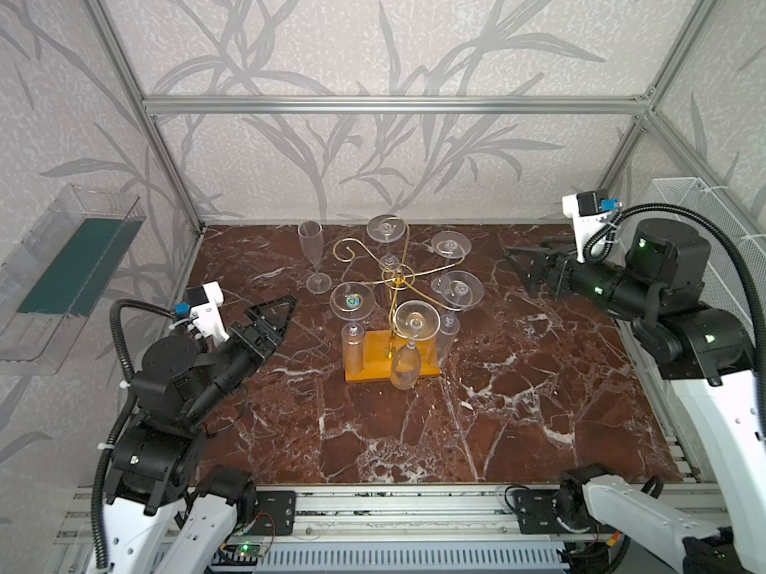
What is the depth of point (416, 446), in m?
0.830
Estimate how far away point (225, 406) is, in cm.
88.3
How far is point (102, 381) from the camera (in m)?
0.860
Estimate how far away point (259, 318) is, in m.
0.537
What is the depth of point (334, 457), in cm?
82.1
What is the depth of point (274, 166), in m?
1.126
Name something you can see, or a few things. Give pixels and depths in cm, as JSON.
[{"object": "green circuit board", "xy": [244, 549], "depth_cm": 71.5}]
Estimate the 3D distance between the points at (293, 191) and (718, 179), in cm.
99.5
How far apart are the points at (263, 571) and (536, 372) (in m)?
0.672
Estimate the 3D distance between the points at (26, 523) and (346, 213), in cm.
95.4
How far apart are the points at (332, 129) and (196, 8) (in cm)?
37.6
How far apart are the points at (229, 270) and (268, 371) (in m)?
0.334
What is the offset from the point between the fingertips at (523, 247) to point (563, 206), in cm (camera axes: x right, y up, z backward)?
2.2, 5.3, 8.8
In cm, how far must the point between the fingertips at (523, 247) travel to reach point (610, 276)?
14.5
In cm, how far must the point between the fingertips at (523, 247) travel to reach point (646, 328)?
22.3
